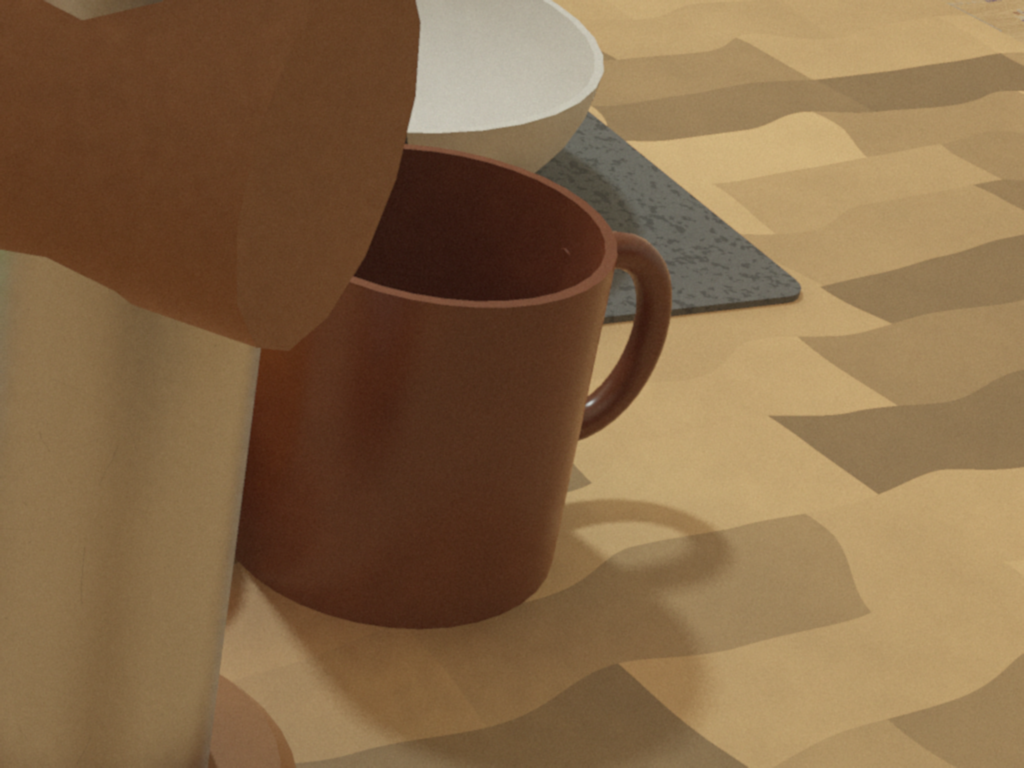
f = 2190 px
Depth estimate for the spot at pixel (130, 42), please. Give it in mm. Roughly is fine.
327
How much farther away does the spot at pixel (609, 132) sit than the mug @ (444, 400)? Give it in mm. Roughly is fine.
329
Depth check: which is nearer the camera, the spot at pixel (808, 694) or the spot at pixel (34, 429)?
spot at pixel (34, 429)
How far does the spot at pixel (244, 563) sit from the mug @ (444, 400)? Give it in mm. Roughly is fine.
79
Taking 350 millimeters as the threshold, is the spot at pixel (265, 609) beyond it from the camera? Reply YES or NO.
YES
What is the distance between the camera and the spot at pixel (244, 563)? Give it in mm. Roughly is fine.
554
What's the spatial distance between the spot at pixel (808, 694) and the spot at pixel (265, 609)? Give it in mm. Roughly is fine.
137
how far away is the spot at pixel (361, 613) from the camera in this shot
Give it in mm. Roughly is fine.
541
